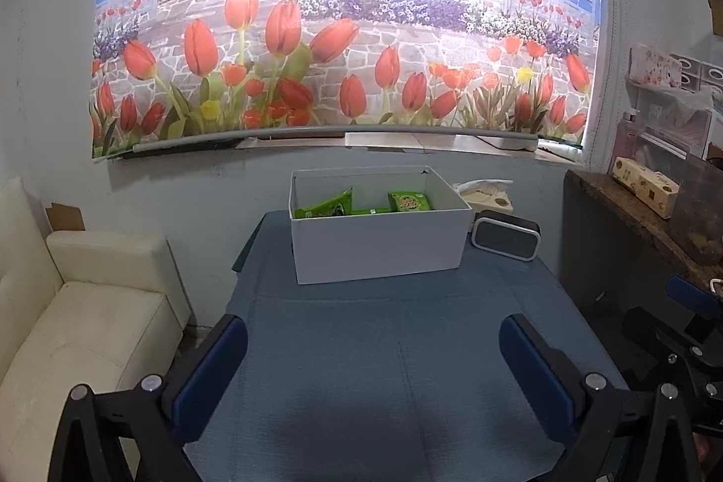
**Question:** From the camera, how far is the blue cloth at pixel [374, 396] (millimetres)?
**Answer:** 315 mm

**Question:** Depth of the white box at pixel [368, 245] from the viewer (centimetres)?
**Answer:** 46.7 cm

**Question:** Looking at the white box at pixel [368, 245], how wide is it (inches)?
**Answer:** 11.2 in

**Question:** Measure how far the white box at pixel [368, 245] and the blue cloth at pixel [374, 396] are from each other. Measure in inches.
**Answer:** 8.9 in

